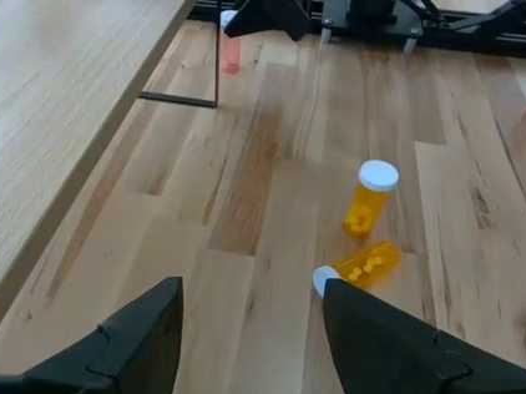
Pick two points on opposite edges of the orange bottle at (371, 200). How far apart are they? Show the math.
Actual size ≈ 2.4 cm
Opposite edges: (354, 191), (383, 206)
Apparent size = √((383 − 354)² + (206 − 191)²) = 33 px
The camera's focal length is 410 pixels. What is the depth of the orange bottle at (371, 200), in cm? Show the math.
Distance = focal length × actual size ÷ apparent size = 410 × 2.4 ÷ 33 = 29.8 cm
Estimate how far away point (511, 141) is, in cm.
41.3
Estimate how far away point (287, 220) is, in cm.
34.1
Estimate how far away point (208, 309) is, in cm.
28.7
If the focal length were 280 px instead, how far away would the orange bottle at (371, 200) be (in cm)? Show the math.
Distance = focal length × actual size ÷ apparent size = 280 × 2.4 ÷ 33 = 20.4 cm
